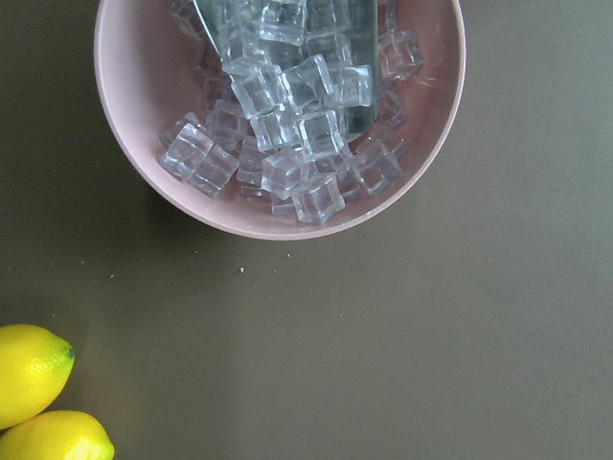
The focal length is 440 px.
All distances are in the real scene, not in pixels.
The segment joining the spot at pixel (498, 195) and the spot at pixel (153, 425) has a length of 32 cm.
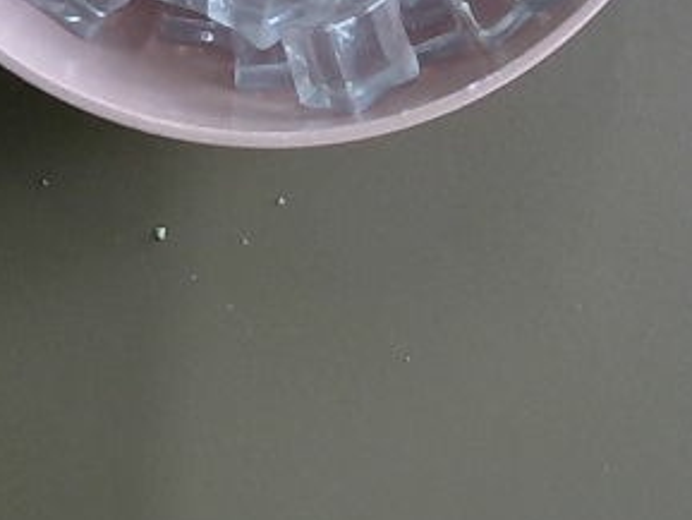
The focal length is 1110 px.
The segment joining the spot at pixel (436, 377) and the spot at pixel (27, 214) has a length of 13 cm.
